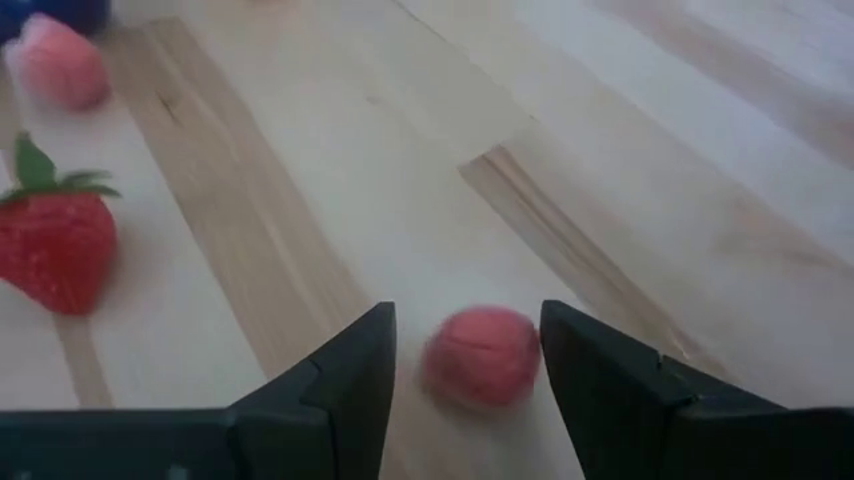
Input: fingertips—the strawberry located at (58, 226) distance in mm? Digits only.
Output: 112
